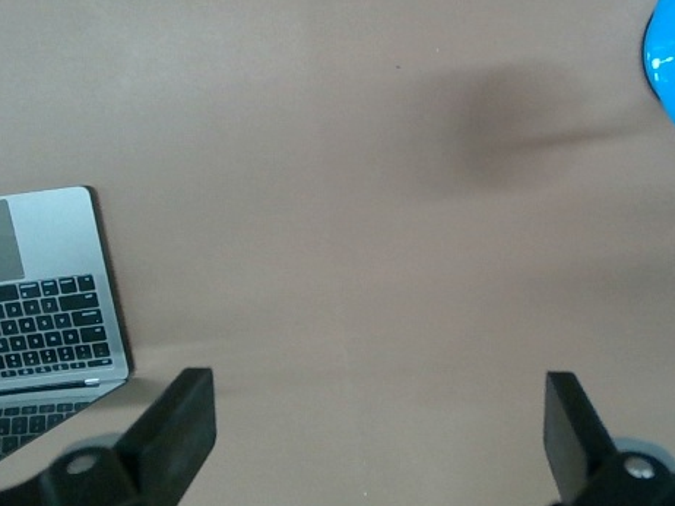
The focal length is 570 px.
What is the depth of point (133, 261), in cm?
58.6
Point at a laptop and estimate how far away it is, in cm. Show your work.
Pixel: (40, 344)
Endpoints: (40, 192), (40, 433)
Span in the image = 433 - 192 = 241 px
Real span: about 23.0 cm
Depth = focal length * real span / span in the image = 570 * 23.0 / 241 = 54.4 cm
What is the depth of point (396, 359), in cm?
60.0
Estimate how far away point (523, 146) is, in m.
0.57
